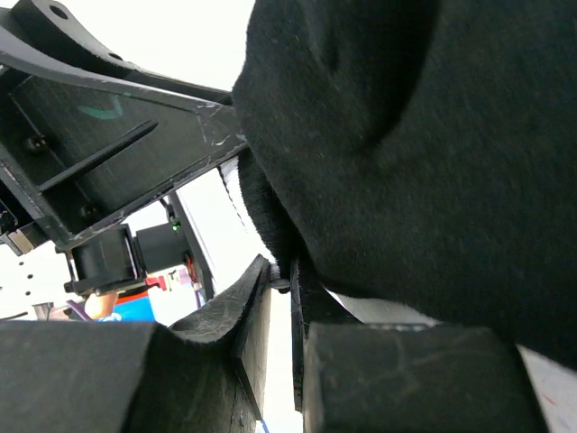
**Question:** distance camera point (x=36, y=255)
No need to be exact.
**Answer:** I'd estimate 40 cm.

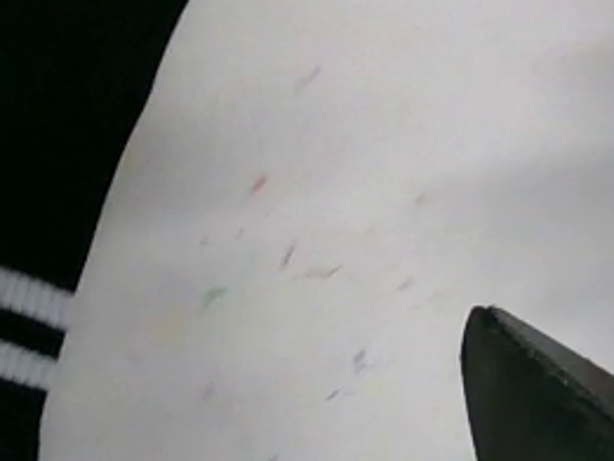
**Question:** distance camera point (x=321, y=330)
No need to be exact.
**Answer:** I'd estimate 32 cm.

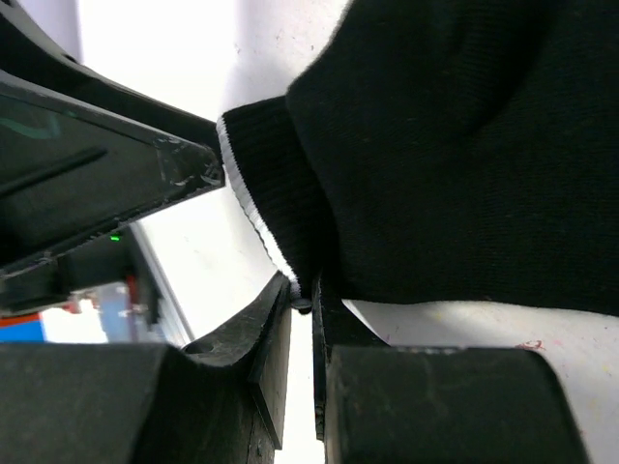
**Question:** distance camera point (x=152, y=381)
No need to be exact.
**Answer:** I'd estimate 3 cm.

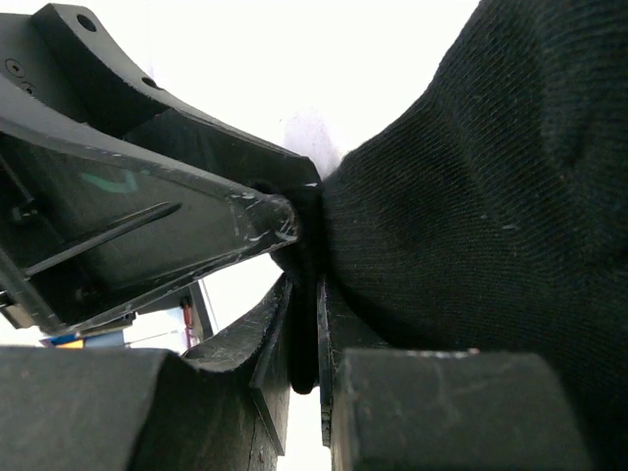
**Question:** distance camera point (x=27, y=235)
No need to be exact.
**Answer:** I'd estimate 12 cm.

